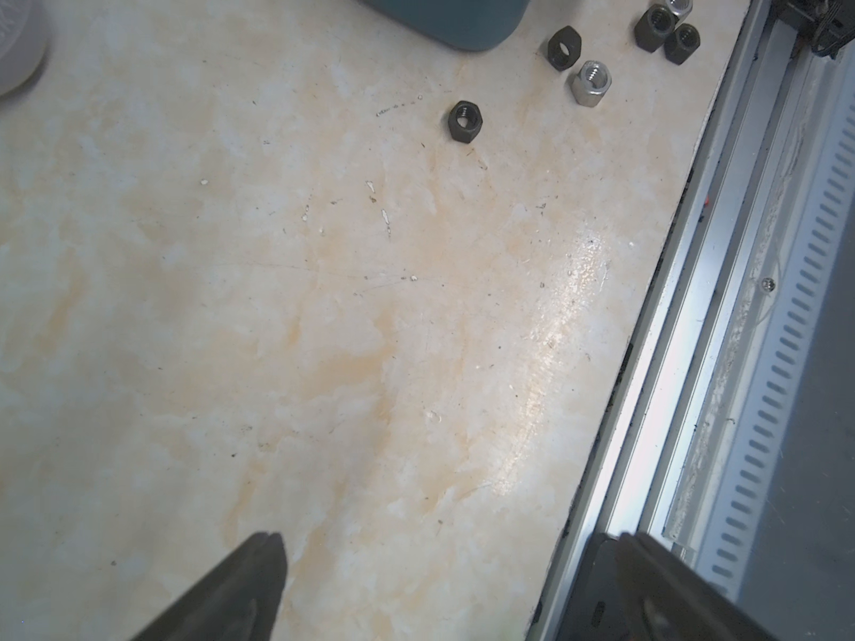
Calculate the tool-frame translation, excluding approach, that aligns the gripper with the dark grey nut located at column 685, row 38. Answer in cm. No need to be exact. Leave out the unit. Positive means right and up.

(+19, +16)

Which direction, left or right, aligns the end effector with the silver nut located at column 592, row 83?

right

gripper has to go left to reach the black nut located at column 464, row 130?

no

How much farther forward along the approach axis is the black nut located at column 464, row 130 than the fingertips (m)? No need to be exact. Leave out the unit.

0.21

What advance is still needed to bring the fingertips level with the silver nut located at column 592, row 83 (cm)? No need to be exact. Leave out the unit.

25

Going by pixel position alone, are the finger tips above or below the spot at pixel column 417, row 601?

above

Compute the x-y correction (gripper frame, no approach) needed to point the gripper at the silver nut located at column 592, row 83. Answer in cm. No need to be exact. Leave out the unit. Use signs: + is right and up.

(+11, +13)

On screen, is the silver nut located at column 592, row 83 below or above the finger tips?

above

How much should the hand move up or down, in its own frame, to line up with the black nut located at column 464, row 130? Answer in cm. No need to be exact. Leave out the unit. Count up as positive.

+10

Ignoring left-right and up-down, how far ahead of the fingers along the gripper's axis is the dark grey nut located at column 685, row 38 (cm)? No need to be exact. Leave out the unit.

28

